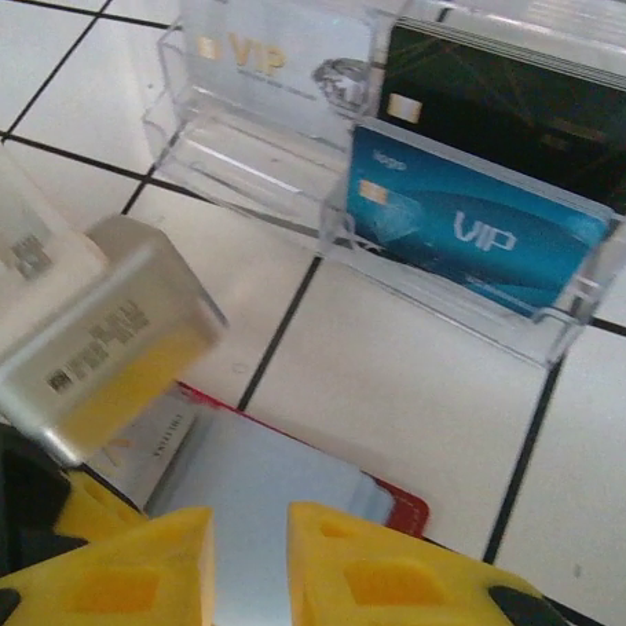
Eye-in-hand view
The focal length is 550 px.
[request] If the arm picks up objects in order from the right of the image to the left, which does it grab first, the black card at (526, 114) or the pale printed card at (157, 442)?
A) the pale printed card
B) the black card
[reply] B
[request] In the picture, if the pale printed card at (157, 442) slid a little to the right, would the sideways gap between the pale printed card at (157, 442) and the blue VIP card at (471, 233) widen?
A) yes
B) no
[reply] B
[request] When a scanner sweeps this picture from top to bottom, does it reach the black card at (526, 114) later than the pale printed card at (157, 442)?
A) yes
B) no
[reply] B
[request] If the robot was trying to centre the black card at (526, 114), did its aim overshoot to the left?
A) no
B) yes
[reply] B
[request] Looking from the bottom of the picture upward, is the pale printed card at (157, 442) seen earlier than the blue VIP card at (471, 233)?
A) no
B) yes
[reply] B
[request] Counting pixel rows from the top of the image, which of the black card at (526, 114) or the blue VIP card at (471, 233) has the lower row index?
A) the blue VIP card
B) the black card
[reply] B
